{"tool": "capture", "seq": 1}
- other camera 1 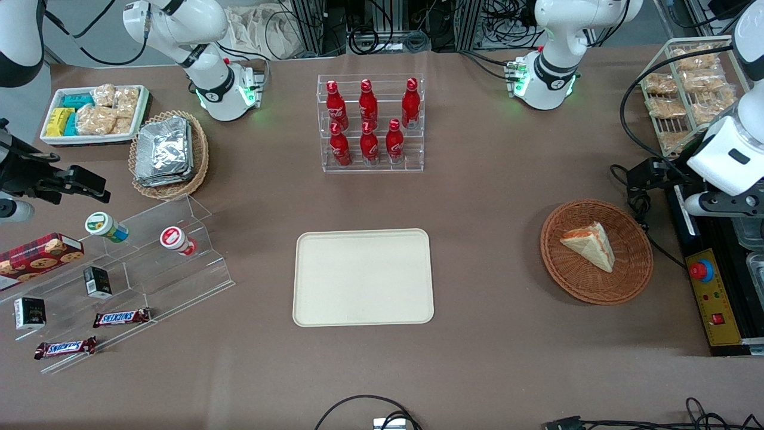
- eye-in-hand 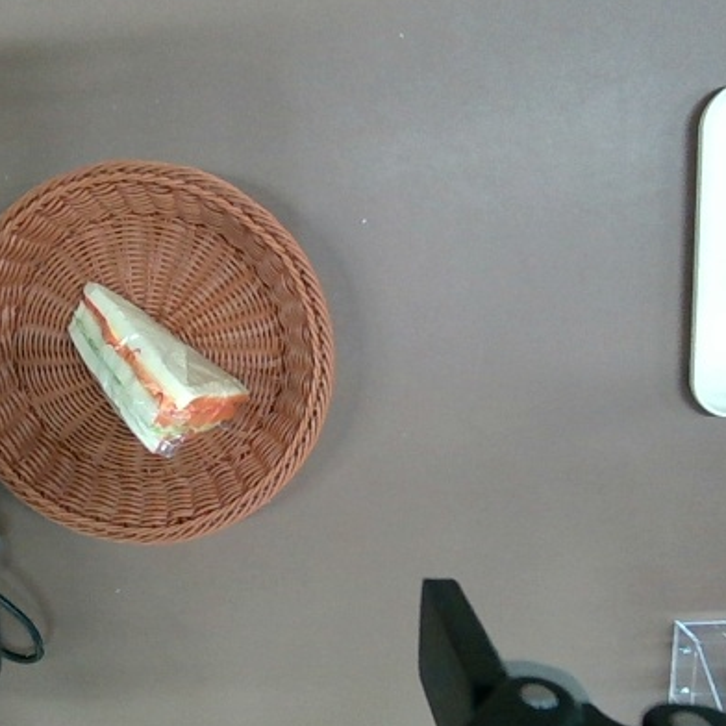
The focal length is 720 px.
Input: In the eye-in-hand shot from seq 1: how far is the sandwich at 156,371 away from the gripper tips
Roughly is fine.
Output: Approximately 332 millimeters.
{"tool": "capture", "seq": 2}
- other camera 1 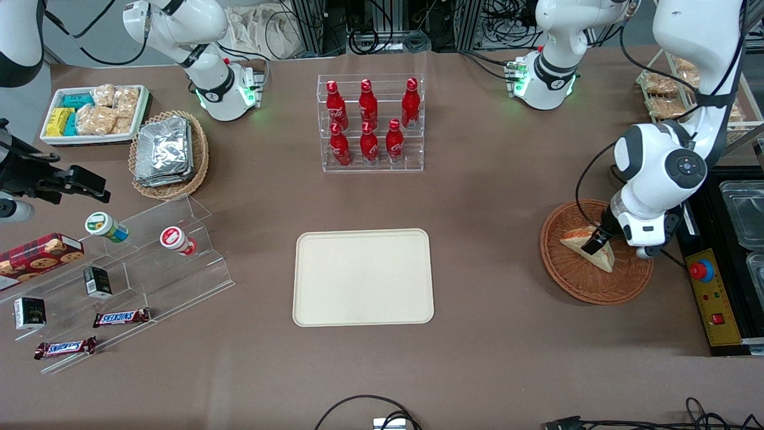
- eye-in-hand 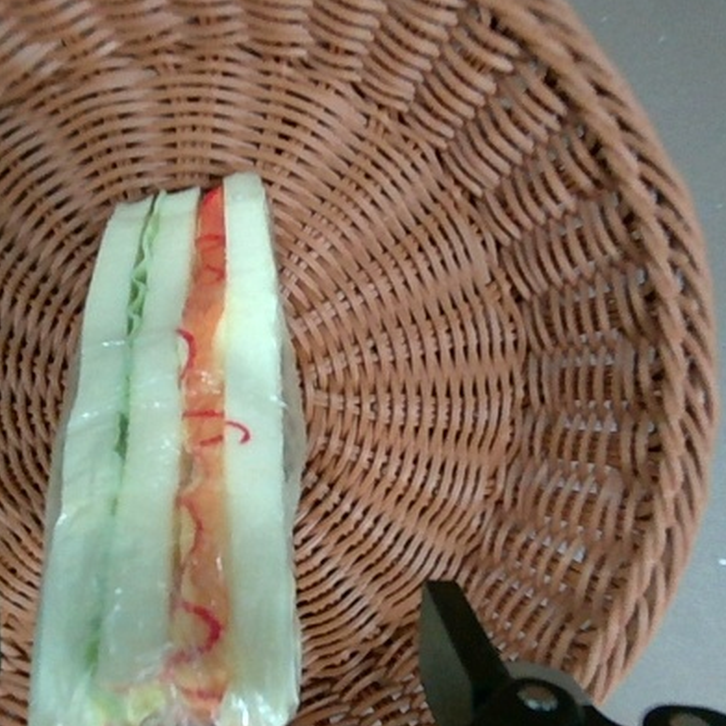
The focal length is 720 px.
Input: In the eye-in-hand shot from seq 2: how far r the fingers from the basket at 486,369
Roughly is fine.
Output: About 121 millimeters.
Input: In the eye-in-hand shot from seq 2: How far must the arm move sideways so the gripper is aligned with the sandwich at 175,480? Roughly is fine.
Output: Around 8 millimeters left.
